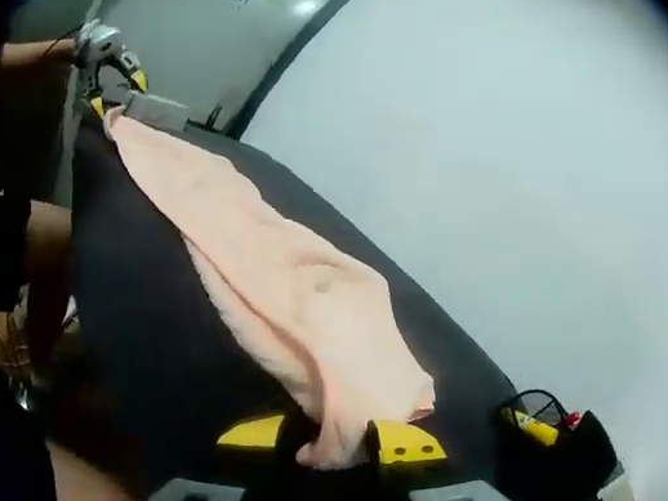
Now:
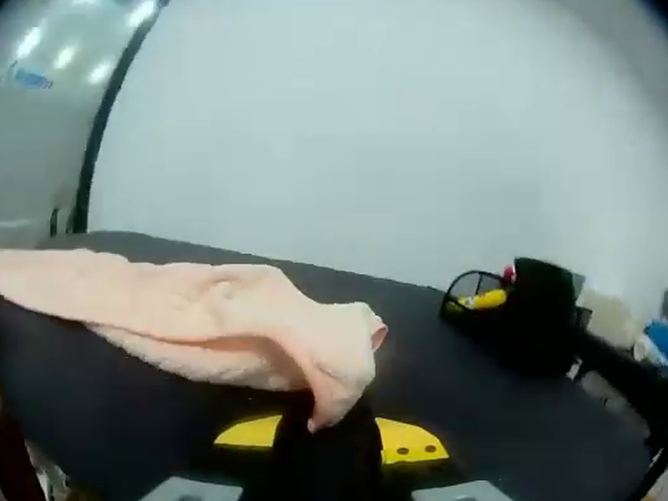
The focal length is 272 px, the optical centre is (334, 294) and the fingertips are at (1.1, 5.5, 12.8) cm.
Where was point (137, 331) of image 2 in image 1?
[220, 270]
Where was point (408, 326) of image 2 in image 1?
[459, 403]
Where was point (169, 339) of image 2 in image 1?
[243, 297]
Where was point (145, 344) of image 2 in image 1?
[220, 286]
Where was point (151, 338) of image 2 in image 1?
[229, 285]
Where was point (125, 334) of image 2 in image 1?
[209, 266]
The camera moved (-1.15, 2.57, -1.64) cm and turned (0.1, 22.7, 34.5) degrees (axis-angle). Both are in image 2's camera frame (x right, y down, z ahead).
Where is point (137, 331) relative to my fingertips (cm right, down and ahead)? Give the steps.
Match in image 1: (220, 270)
Lens distortion: too large to triangulate
Estimated depth ~ 16.5 cm
Right of the camera ~ -14.9 cm
Down from the camera ~ 2.8 cm
Offset = (right, down, depth) - fingertips = (-14.9, 2.8, 16.5) - (1.1, 5.5, 12.8) = (-16.0, -2.7, 3.7) cm
Between the fingers? no
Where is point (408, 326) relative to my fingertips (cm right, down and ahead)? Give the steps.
Match in image 1: (459, 403)
Lens distortion: too large to triangulate
Estimated depth ~ 35.4 cm
Right of the camera ~ 9.9 cm
Down from the camera ~ 4.3 cm
Offset = (right, down, depth) - fingertips = (9.9, 4.3, 35.4) - (1.1, 5.5, 12.8) = (8.8, -1.2, 22.6) cm
Between the fingers? no
